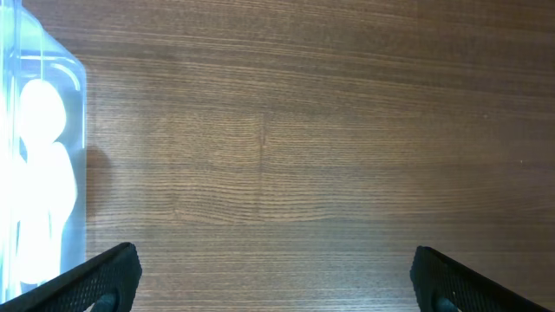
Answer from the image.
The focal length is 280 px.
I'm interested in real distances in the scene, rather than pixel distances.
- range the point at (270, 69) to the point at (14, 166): 224 millimeters
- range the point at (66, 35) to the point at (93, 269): 255 millimeters
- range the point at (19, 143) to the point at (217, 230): 169 millimeters
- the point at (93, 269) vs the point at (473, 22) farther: the point at (473, 22)
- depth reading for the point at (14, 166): 215 millimeters
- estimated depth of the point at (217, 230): 250 millimeters
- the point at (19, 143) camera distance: 217 millimeters
